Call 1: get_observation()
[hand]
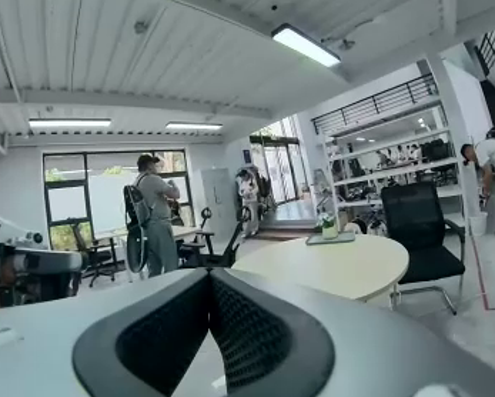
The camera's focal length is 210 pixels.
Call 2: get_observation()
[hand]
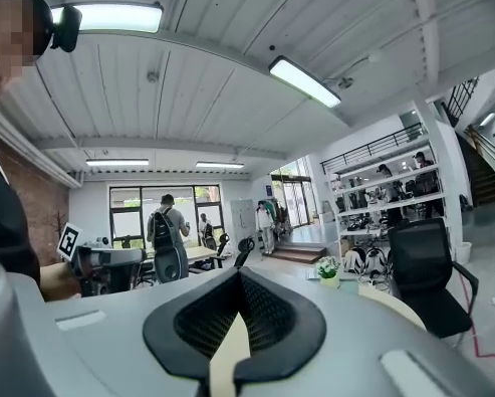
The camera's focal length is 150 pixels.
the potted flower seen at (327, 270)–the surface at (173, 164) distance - 13.4 feet.
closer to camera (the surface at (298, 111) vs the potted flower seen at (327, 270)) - The potted flower seen at (327, 270).
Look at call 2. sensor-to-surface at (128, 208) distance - 12.3 feet.
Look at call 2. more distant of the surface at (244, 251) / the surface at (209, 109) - The surface at (209, 109).
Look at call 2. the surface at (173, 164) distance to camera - 12.3 feet.
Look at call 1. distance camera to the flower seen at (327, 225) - 5.2 feet.
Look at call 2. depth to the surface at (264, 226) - 14.4 feet.
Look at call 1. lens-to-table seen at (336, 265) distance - 3.7 feet.
